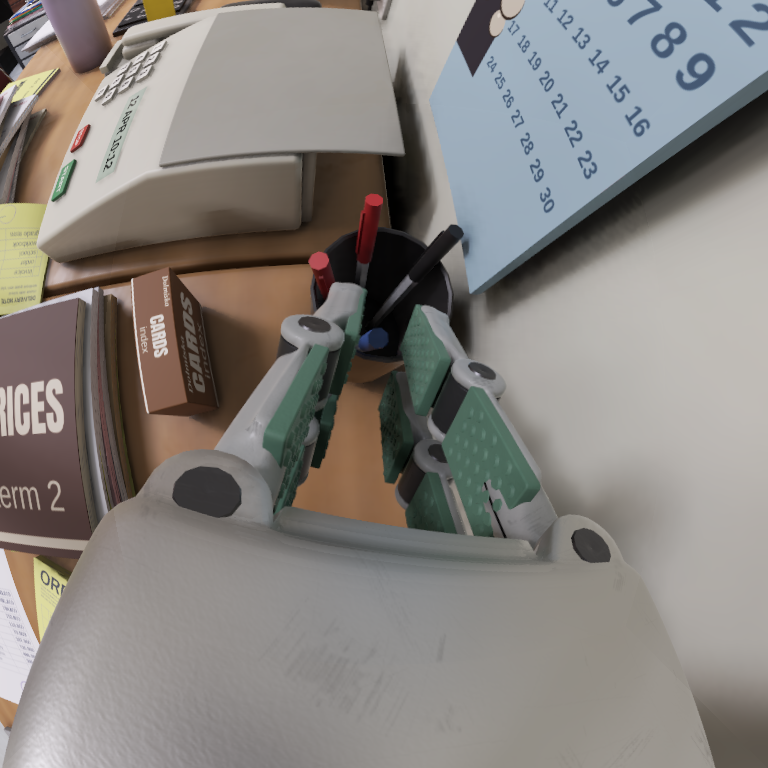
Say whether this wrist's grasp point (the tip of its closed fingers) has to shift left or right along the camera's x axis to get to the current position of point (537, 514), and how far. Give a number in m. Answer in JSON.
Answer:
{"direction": "right", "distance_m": 0.033}

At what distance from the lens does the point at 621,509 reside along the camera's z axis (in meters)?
0.107

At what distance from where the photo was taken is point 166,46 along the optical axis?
19.9cm

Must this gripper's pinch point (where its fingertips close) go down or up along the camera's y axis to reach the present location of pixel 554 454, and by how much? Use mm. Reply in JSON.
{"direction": "down", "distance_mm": 36}

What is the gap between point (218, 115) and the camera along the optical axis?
18.5 centimetres

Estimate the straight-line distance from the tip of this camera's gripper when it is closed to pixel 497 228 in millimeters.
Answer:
86

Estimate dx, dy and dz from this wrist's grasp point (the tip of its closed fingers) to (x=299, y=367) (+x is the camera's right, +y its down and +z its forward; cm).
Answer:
(-1.3, 0.0, -6.0)

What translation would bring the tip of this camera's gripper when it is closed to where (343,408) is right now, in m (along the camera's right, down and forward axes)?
(-0.029, 0.023, 0.157)

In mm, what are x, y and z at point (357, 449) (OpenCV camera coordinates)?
(-21, 53, 285)

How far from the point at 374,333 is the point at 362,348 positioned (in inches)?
1.55

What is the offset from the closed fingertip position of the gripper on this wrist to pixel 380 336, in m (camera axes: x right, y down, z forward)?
(0.003, -0.016, 0.021)

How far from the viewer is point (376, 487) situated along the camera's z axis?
0.285 metres

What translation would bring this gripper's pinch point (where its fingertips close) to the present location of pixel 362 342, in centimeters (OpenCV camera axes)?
(-0.7, -1.7, 4.5)

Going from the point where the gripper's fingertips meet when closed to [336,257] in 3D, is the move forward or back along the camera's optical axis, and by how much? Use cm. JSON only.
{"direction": "forward", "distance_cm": 7.2}

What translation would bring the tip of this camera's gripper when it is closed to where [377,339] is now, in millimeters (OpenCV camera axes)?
(1, -15, 21)

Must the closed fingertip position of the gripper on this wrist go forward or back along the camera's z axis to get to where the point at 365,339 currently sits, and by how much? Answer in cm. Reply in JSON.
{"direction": "forward", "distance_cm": 3.1}

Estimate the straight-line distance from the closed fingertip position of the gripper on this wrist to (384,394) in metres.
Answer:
0.022

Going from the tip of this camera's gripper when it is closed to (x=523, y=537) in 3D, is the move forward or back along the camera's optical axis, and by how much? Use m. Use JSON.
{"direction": "back", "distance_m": 0.073}
